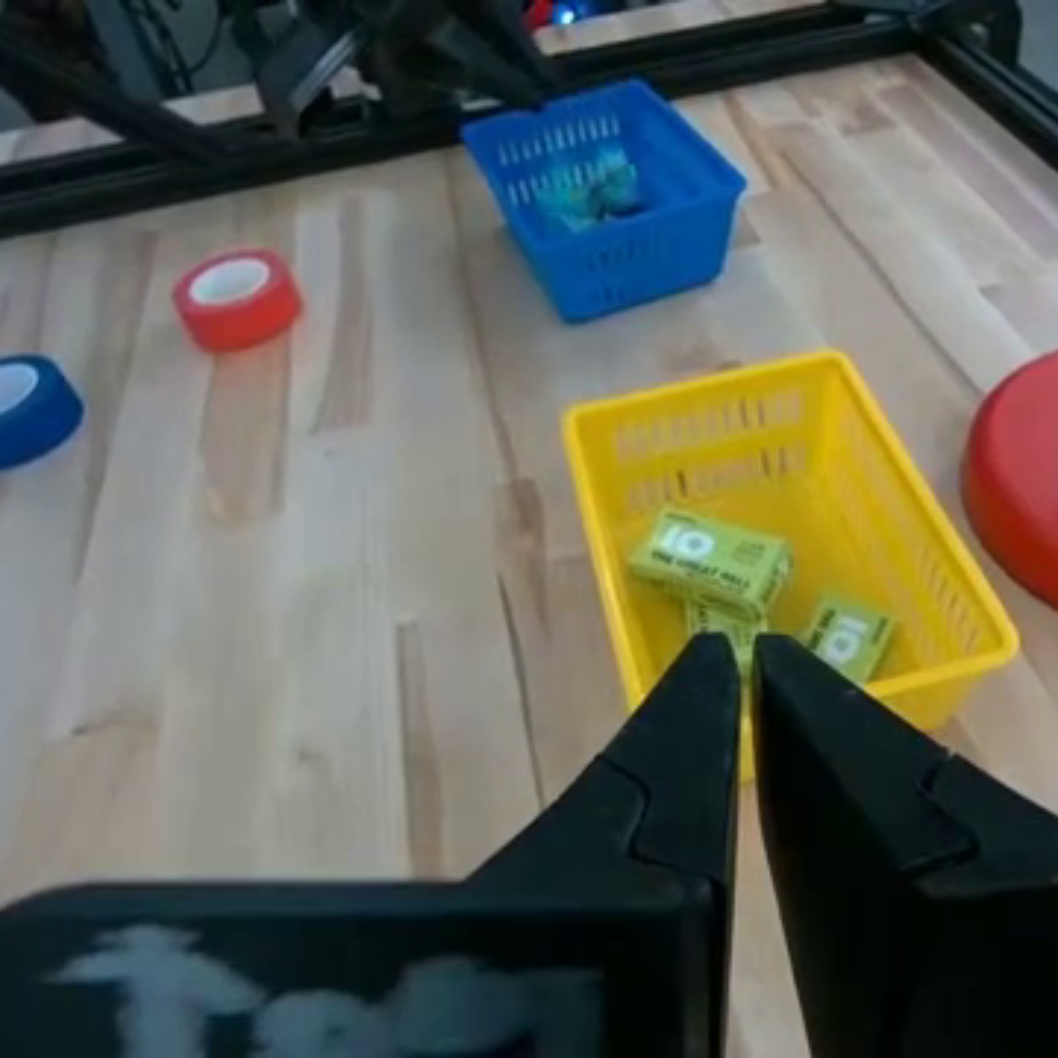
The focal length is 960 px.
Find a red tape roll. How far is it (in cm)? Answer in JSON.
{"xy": [236, 295], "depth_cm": 49.3}
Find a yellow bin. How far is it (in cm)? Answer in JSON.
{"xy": [765, 445], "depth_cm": 37.9}
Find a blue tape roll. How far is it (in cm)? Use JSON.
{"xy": [7, 409], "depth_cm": 43.9}
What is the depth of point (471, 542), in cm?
38.9
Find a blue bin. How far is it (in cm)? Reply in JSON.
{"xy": [606, 265], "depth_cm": 46.4}
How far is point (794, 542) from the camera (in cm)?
37.4
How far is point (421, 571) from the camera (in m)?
0.382
